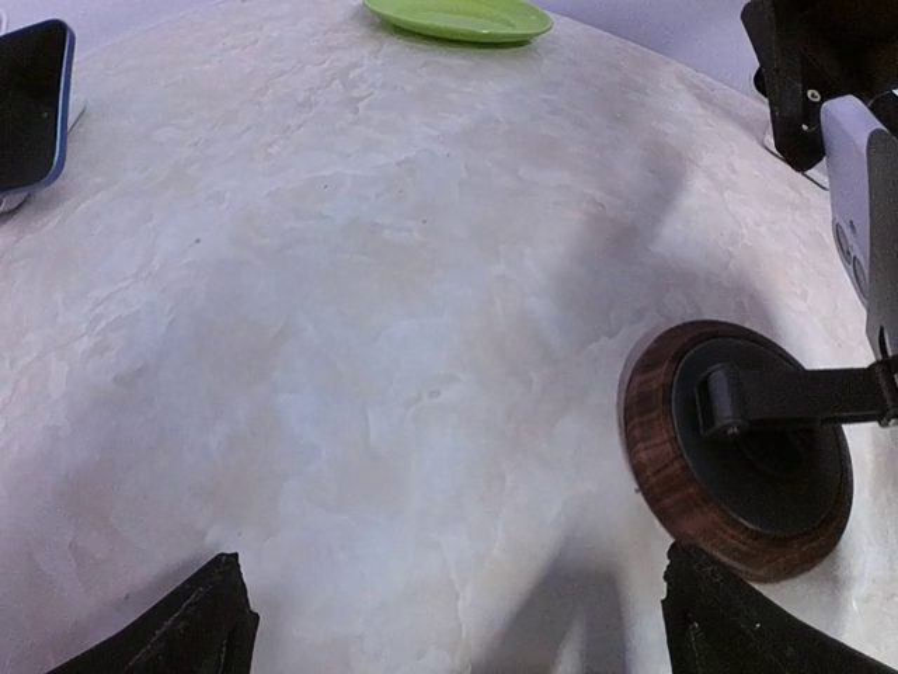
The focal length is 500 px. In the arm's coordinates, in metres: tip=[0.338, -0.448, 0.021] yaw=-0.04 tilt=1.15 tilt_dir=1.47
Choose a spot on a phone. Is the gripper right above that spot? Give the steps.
Phone: at (42, 162)
Where the gripper would land: (449, 593)
Error right in the picture ≈ -0.156 m
Error up in the picture ≈ 0.115 m
Picture right, in the arm's axes = (cos(yaw), sin(yaw)) = (cos(-0.04), sin(-0.04)) = (0.999, -0.040)
Picture up, in the arm's axes = (-sin(yaw), cos(yaw)) = (0.040, 0.999)
Move = error right * picture right + error up * picture up = -0.156 * (0.999, -0.040) + 0.115 * (0.040, 0.999) = (-0.151, 0.121) m
New position = tip + move = (0.338, -0.448) + (-0.151, 0.121) = (0.187, -0.327) m
Distance to move = sqrt((-0.151)^2 + 0.121^2) = 0.193 m
Lined up (within 0.02 m)? 0.193 >= 0.02, so no
